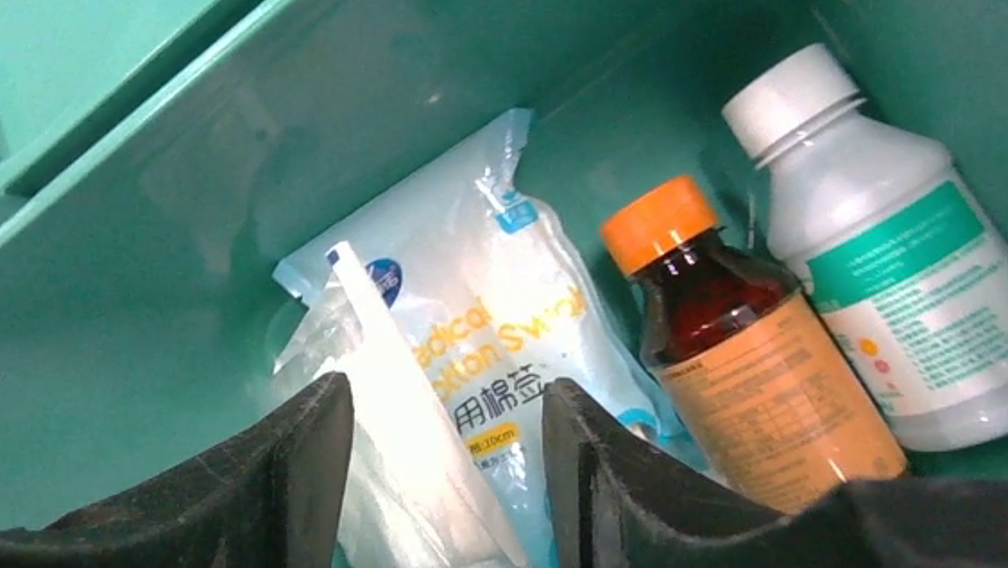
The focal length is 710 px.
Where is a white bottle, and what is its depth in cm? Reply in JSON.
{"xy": [908, 271], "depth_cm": 15.7}
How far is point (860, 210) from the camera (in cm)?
16.0
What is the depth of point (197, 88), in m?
0.117
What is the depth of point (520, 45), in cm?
17.4
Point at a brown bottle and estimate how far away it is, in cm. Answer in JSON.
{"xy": [772, 402], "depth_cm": 16.6}
